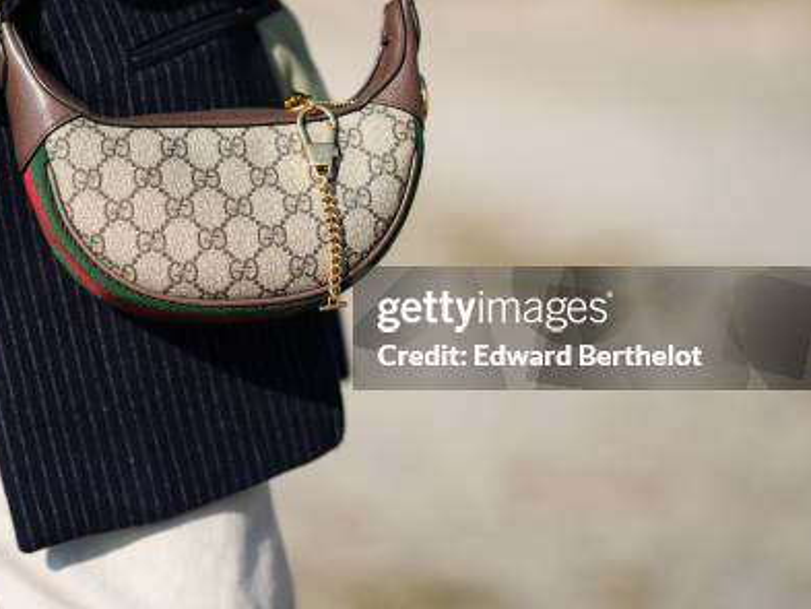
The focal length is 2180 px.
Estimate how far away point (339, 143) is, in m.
1.098
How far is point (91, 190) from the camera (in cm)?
106.5
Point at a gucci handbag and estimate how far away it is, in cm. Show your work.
Location: (223, 168)
Opposite edges: (29, 197), (422, 135)
Size in the image = √((422 - 29)² + (197 - 135)²) = 398 px
Real size ≈ 19.7 cm
Distance = focal length · real size / size in the image = 2180 · 19.7 / 398 = 107.9 cm
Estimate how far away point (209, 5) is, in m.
1.173
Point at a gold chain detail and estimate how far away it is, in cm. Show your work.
Location: (325, 184)
Opposite edges: (308, 95), (339, 306)
Size in the image = √((339 - 308)² + (306 - 95)²) = 213 px
Real size ≈ 10.6 cm
Distance = focal length · real size / size in the image = 2180 · 10.6 / 213 = 108.5 cm
